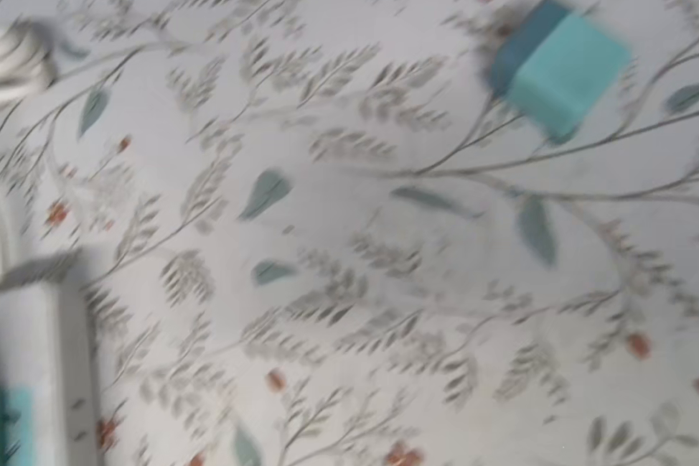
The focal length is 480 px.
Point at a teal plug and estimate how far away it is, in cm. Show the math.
Position in the image: (557, 62)
Edge pixels: (512, 35), (597, 100)
Apparent span = sqrt((597 - 512)^2 + (100 - 35)^2) = 107 px
Actual span ≈ 4.6 cm
Distance = focal length * actual span / apparent span = 480 * 4.6 / 107 = 20.6 cm
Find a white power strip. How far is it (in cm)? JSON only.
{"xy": [12, 341], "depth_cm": 21.6}
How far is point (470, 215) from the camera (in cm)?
22.7
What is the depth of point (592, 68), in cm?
20.9
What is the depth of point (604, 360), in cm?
20.2
